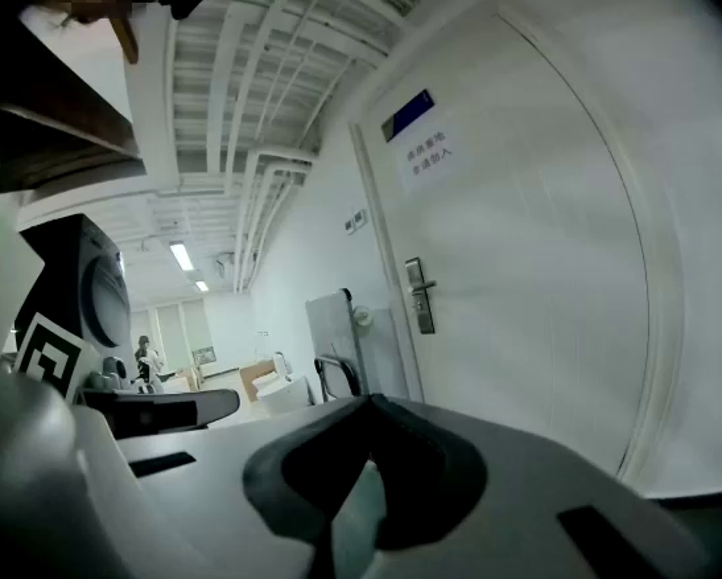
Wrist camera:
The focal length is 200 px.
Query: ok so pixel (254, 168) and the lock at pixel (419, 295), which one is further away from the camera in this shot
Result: pixel (254, 168)
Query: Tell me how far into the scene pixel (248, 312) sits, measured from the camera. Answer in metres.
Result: about 5.763 m
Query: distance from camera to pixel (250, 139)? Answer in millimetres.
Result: about 1291 mm
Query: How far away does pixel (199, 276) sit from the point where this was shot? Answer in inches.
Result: about 155.5 in
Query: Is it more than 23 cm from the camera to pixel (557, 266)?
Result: yes
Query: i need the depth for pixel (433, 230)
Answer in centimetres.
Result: about 72.5 cm
